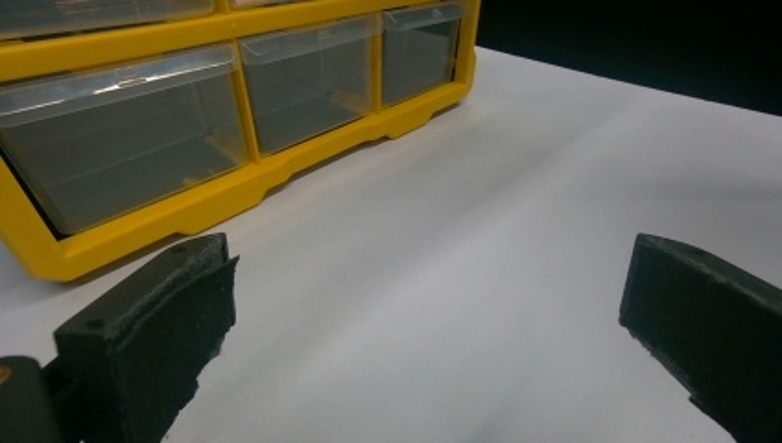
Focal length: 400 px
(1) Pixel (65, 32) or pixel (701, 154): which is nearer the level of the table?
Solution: pixel (701, 154)
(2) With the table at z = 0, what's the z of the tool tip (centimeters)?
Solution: 9.3
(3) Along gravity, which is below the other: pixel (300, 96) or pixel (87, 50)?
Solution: pixel (300, 96)
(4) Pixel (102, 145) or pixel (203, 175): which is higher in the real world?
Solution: pixel (102, 145)
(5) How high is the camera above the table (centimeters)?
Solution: 17.0
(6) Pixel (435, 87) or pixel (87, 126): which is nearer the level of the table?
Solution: pixel (435, 87)
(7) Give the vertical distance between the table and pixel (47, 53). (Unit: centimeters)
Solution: 11.6
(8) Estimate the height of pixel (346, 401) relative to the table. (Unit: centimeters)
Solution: 0.0
